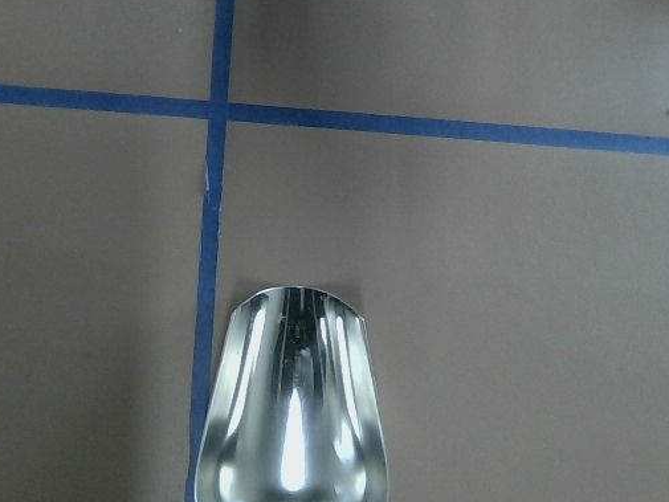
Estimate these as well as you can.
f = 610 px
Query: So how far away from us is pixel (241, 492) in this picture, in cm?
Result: 32.0 centimeters
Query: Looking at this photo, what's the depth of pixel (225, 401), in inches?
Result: 12.7 inches
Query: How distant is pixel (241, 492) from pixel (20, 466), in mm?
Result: 123 millimeters
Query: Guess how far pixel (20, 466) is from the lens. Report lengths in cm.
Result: 32.4 centimeters
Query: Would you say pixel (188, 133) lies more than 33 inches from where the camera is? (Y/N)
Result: N
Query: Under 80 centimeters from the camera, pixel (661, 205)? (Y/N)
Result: Y
